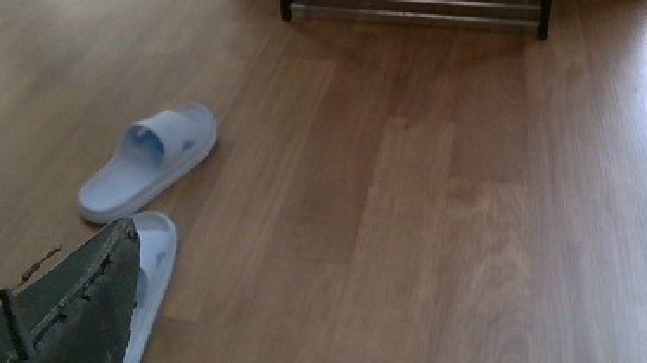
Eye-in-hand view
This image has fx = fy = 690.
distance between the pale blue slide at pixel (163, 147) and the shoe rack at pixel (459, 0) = 70 centimetres
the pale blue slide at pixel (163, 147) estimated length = 22 centimetres
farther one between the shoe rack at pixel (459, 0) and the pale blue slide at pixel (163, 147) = the shoe rack
